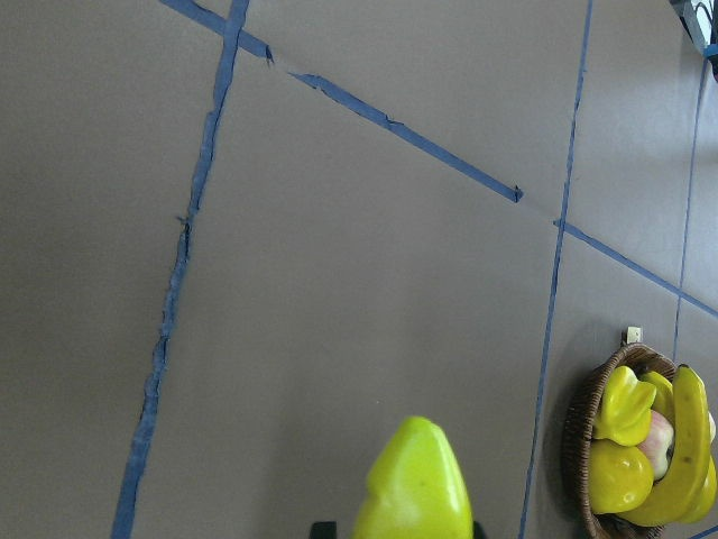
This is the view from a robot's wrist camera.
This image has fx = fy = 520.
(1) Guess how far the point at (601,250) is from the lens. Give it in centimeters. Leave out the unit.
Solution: 61.4
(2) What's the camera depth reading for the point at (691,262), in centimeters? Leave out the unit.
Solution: 84.2
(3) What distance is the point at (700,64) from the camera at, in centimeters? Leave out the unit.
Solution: 85.6
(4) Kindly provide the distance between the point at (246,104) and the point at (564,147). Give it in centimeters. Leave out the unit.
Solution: 37.8
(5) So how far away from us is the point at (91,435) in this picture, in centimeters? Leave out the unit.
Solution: 24.6
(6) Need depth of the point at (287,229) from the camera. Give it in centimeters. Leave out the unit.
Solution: 31.7
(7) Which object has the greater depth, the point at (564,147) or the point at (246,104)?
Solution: point at (564,147)
